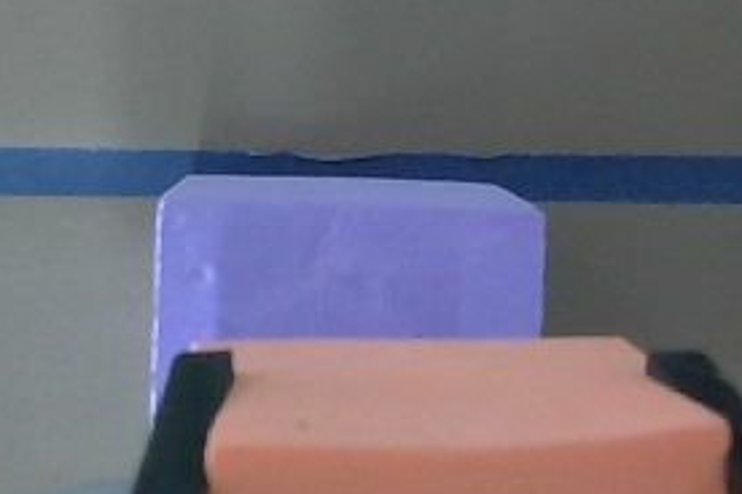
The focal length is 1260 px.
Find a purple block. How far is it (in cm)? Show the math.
Location: (262, 253)
Endpoints: (157, 287), (541, 287)
Size in pixels = 541 - 157 = 384 px
Actual size ~ 6.0 cm
Depth = focal length * actual size / size in pixels = 1260 * 6.0 / 384 = 19.7 cm
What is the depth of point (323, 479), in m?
0.123
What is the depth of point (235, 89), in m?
0.258
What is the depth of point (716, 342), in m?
0.260
